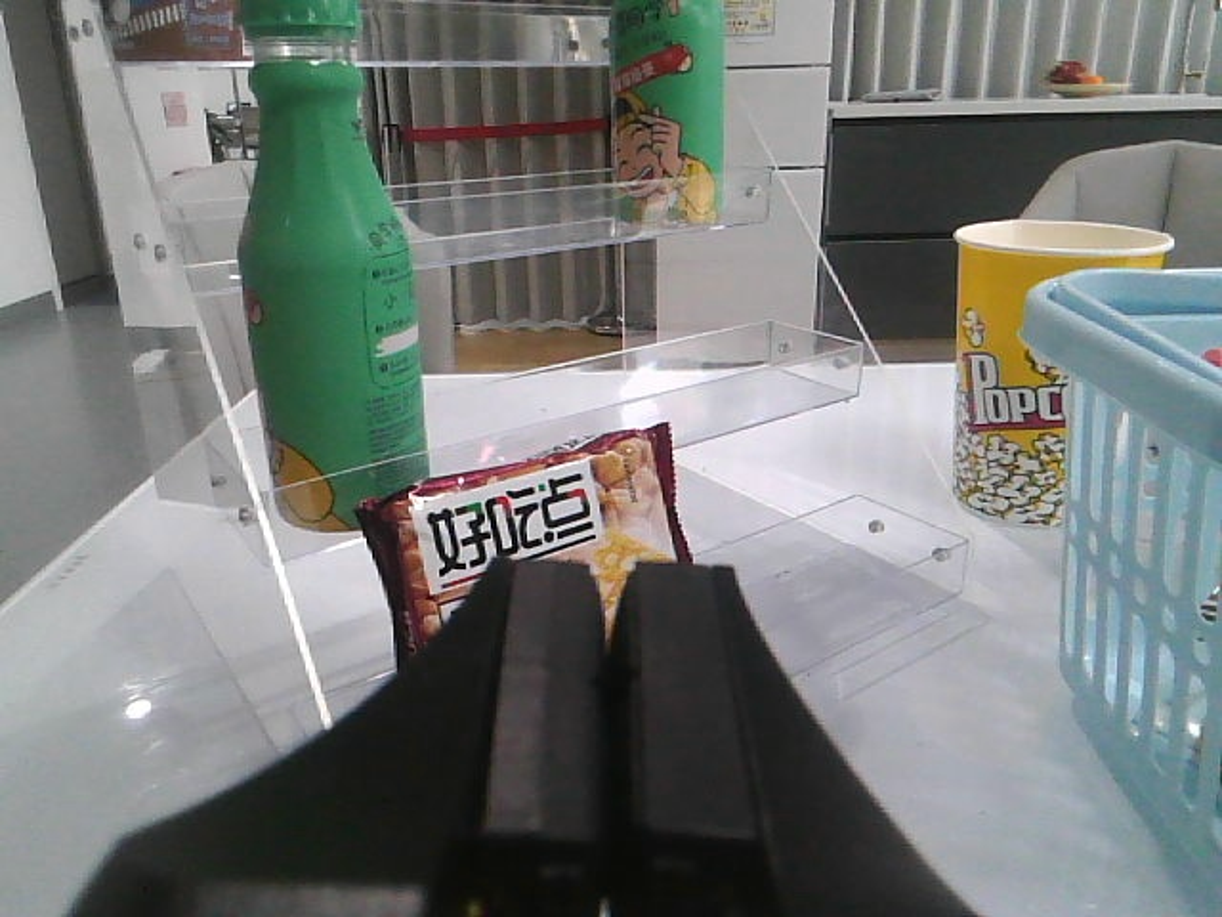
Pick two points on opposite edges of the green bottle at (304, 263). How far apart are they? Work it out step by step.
Physical size ≈ 6.4 cm
Edges: (239, 272), (411, 250)
Apparent size = √((411 − 239)² + (272 − 250)²) = 173 px
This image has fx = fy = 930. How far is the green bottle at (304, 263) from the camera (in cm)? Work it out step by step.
Depth = focal length × physical size / apparent size = 930 × 6.4 / 173 = 34.4 cm
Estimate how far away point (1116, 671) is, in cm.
37.3
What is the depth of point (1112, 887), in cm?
32.9
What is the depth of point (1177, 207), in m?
1.570
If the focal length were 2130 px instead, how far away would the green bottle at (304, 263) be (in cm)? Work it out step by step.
Depth = focal length × physical size / apparent size = 2130 × 6.4 / 173 = 78.8 cm
